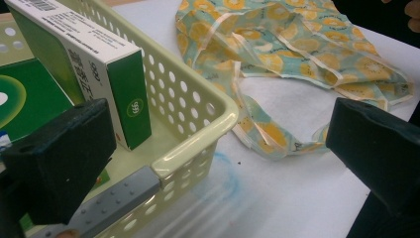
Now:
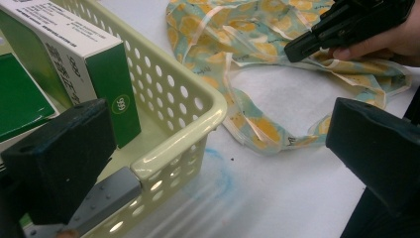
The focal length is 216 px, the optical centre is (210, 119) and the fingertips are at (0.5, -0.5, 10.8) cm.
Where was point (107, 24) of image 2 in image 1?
[122, 31]
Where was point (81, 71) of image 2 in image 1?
[101, 76]
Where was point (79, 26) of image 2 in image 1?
[100, 34]
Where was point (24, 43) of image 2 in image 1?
[46, 48]
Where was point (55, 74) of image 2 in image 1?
[74, 78]
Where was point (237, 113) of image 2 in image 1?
[245, 118]
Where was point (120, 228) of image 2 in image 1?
[133, 226]
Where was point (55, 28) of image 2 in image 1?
[78, 35]
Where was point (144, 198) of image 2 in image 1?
[157, 198]
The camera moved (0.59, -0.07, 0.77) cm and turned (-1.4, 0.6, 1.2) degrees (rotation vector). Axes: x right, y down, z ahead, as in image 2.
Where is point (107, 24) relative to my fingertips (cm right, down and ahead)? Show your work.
Same point in image 1: (122, 31)
Lens distortion: small
With the camera's turn undone = (122, 31) rotated by (1.4, -0.6, -1.2) degrees = (117, 26)
Disparity in x = 117 − 107 = 10 px
Pixels from centre = 117 − 210 = -93 px
Depth = (focal length × move right − pixels from centre × move ahead) / disparity = (216 × 0.59 − (-93) × 0.77) / 10 = (127.44 − (-71.61)) / 10 = 199.05 / 10 = 19.9 cm
Right of the camera = (x − centre x) × depth / focal length = (107 − 210) × 19.9 / 216 = -9.5 cm
Down from the camera = (y − centre y) × depth / focal length = (24 − 119) × 19.9 / 216 = -8.8 cm
Offset = (right, down, depth) − fingertips = (-9.5, -8.8, 19.9) − (0.5, -0.5, 10.8) = (-10.0, -8.3, 9.1) cm
Between the fingers? no
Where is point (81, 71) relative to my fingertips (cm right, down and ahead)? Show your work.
Same point in image 1: (101, 76)
Lens distortion: small
With the camera's turn undone = (101, 76) rotated by (1.4, -0.6, -1.2) degrees = (97, 73)
Disparity in x = 97 − 81 = 16 px
Pixels from centre = 97 − 210 = -113 px
Depth = (focal length × move right − pixels from centre × move ahead) / disparity = (216 × 0.59 − (-113) × 0.77) / 16 = (127.44 − (-87.01)) / 16 = 214.45 / 16 = 13.4 cm
Right of the camera = (x − centre x) × depth / focal length = (81 − 210) × 13.4 / 216 = -8.0 cm
Down from the camera = (y − centre y) × depth / focal length = (71 − 119) × 13.4 / 216 = -3.0 cm
Offset = (right, down, depth) − fingertips = (-8.0, -3.0, 13.4) − (0.5, -0.5, 10.8) = (-8.5, -2.5, 2.6) cm
Between the fingers? no
